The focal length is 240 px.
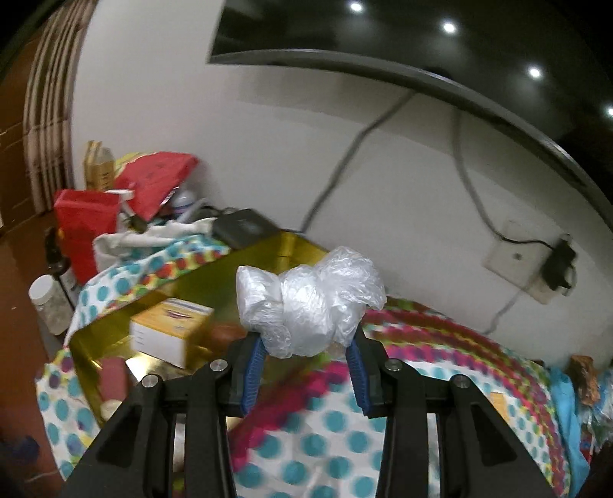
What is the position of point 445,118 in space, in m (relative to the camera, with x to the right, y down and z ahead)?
(0.192, -0.195, 0.239)

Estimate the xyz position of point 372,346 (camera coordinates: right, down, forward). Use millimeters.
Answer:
(27, 35, 89)

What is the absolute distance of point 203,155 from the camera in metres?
0.459

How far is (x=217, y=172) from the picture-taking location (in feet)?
1.515

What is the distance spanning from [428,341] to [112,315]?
0.403 metres

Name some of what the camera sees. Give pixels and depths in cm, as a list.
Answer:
- crumpled plastic bag [308, 302]: 9.8 cm
- polka-dot bedspread [328, 429]: 18.6 cm
- gold tin [184, 283]: 24.0 cm

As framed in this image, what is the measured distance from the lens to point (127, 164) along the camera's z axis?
42.3cm

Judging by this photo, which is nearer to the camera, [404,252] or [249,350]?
[249,350]

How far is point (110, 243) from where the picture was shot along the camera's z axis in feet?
0.870

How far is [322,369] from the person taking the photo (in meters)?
0.243

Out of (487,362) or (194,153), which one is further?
(194,153)

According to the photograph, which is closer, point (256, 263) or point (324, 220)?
point (256, 263)

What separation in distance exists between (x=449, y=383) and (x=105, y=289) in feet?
1.259

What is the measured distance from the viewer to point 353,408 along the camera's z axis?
0.686 feet

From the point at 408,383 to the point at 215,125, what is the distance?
0.524m

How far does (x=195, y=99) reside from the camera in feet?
1.310

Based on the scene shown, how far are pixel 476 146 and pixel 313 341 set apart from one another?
1.085ft

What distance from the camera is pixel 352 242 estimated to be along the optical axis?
39.6cm
